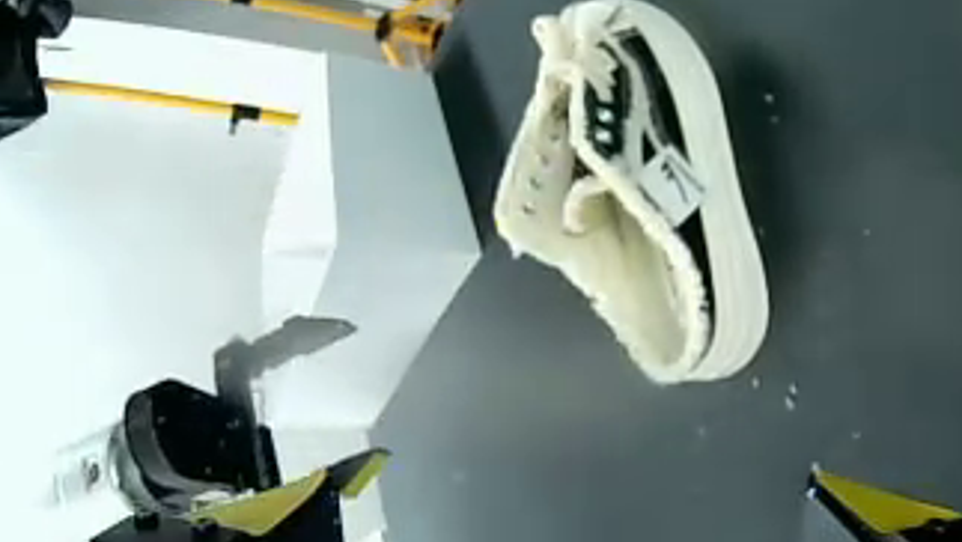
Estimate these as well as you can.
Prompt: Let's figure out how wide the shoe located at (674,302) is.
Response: Somewhere near 13.3 centimeters.

